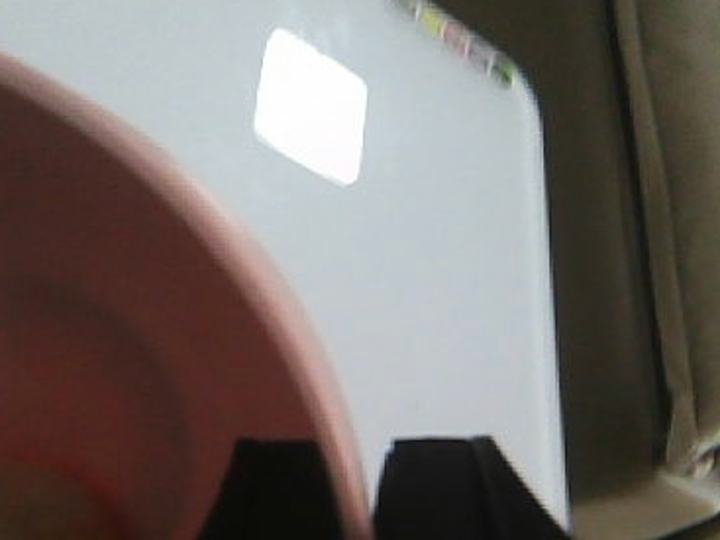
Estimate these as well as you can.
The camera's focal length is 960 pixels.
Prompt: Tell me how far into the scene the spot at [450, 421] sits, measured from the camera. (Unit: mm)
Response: Roughly 618 mm from the viewpoint.

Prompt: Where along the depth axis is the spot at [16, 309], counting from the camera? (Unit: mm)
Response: The depth is 162 mm.

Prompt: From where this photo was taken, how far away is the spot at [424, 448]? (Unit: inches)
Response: Looks like 4.4 in.

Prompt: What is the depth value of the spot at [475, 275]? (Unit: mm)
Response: Close to 696 mm.

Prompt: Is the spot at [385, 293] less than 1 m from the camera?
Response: yes

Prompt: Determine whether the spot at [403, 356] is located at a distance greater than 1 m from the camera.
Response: no

